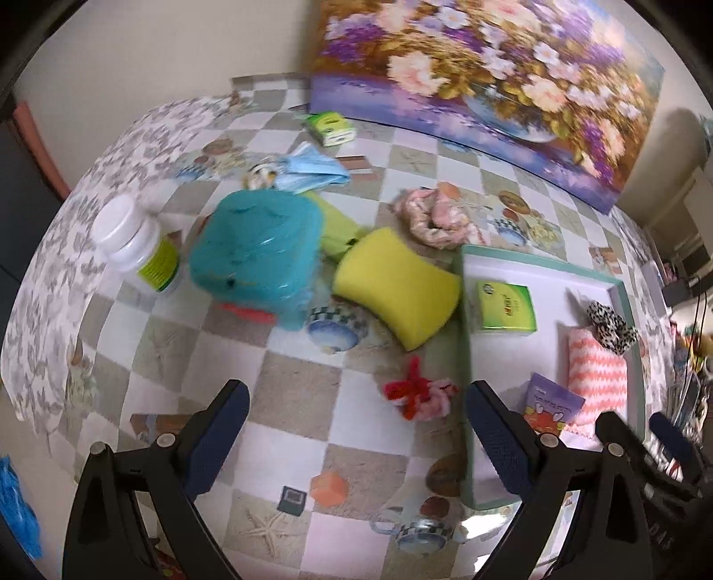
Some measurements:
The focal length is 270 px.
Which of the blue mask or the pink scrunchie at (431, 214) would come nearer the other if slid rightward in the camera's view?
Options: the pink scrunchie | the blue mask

the blue mask

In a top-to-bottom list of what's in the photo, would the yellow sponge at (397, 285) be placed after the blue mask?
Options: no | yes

yes

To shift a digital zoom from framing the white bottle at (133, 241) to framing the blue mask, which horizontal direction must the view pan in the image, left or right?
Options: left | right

right

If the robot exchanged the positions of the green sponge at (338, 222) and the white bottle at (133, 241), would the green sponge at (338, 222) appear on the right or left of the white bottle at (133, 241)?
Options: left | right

left

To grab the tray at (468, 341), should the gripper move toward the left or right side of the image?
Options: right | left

right

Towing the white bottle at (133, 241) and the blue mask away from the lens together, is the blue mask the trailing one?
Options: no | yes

no

